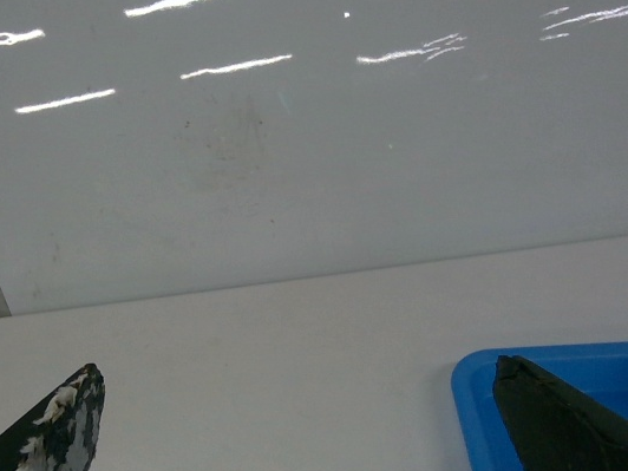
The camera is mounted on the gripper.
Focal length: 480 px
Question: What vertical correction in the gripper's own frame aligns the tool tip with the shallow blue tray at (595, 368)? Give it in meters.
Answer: 0.168 meters down

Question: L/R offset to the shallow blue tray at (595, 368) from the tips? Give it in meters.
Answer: 0.238 meters to the right

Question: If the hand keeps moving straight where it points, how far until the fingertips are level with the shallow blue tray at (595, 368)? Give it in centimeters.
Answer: 18.4 centimeters

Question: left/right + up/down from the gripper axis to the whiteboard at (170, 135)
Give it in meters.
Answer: 0.100 meters to the left; 0.062 meters down

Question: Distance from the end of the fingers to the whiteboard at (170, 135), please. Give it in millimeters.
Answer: 444 millimeters

